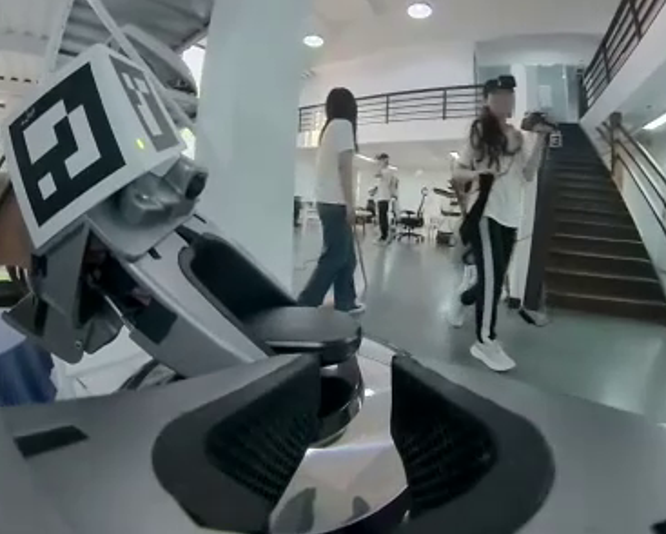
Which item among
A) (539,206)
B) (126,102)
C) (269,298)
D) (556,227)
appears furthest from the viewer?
(556,227)

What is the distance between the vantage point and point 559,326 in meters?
1.674

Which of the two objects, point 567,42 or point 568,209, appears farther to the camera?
point 567,42

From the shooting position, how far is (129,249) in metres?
0.106

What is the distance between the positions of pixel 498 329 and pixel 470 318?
9.95 inches

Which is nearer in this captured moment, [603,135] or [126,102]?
[126,102]

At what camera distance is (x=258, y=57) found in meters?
0.659

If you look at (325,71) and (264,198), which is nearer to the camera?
(264,198)

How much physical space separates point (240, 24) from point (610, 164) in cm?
484.7

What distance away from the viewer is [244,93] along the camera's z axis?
0.670 metres

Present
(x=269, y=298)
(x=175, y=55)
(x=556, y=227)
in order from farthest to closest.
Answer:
(x=556, y=227)
(x=175, y=55)
(x=269, y=298)

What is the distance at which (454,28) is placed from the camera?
4.543 metres

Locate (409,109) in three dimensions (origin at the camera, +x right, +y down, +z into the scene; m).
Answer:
(1.795, -3.713, 5.675)

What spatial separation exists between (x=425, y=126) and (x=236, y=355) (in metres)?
6.686

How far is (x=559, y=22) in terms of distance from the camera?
323.8 cm

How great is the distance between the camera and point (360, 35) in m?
5.719

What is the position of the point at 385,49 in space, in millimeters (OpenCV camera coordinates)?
(1272, -5477, 5553)

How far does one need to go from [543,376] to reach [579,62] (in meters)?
7.074

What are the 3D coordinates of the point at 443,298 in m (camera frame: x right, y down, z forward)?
(1.000, 0.309, 2.397)

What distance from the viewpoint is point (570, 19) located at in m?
3.061

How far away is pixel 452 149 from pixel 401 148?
1223 millimetres

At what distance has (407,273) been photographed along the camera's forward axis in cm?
318.9

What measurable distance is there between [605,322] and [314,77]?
8255 millimetres
